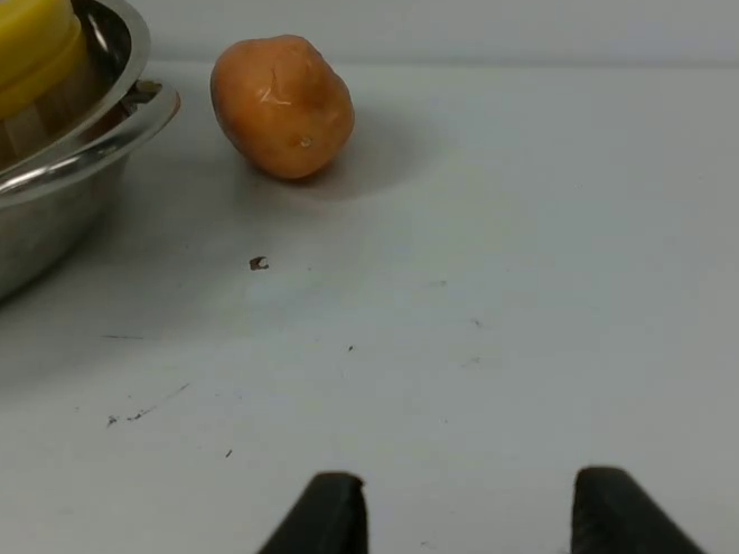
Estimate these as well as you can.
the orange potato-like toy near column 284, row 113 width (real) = 7 cm
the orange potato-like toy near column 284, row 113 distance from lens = 44 cm
